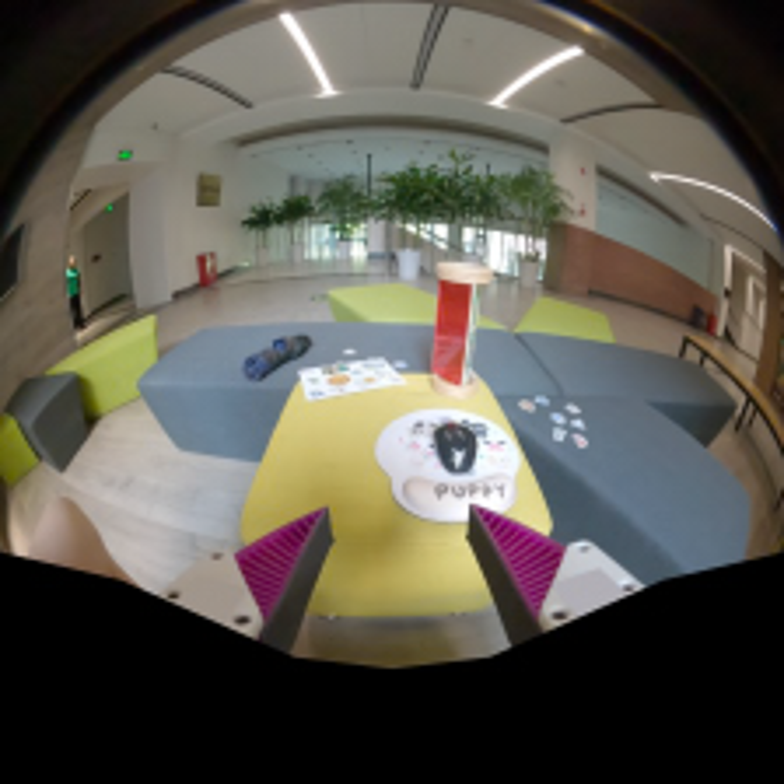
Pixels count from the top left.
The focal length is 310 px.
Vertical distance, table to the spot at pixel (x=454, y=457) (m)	0.026
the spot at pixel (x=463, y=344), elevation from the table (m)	0.108
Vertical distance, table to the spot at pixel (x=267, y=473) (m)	0.000
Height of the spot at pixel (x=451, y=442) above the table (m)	0.036
